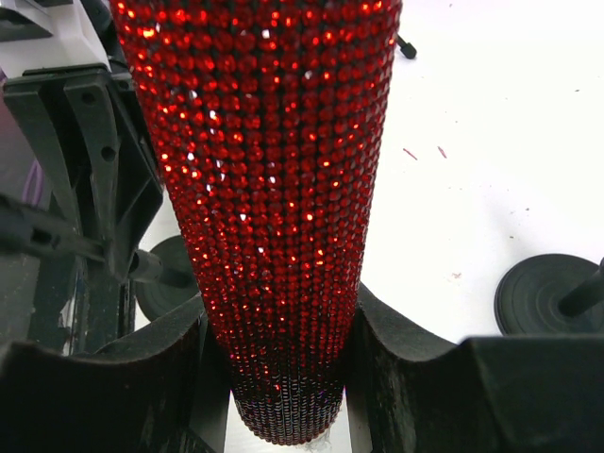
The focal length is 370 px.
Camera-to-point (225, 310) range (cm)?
8.4
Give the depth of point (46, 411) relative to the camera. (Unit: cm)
3.0
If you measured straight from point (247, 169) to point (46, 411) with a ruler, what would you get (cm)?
4.0
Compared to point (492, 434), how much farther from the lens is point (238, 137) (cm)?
2.7
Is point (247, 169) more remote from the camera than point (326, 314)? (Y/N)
N
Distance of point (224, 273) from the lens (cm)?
7.6
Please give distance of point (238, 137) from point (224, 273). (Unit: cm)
3.1
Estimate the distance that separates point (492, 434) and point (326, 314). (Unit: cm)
5.7
